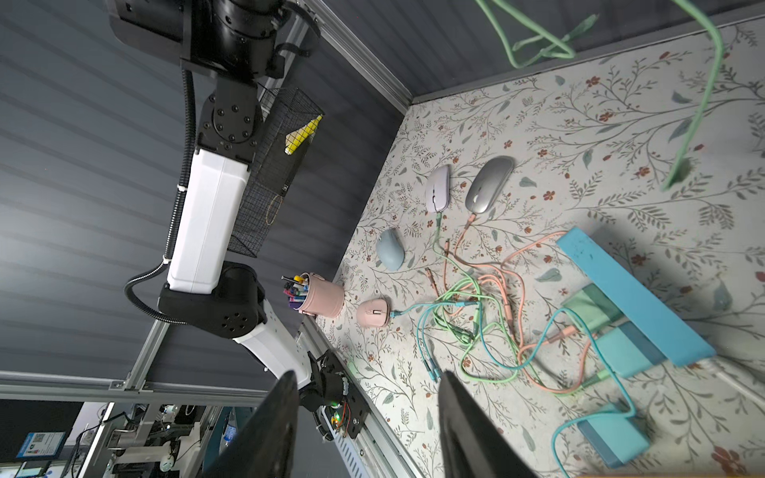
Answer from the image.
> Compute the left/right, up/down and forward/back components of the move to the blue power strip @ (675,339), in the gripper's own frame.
Right by 28.3 cm, then down by 10.5 cm, then forward by 12.3 cm
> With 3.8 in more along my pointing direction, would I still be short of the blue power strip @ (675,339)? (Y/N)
Y
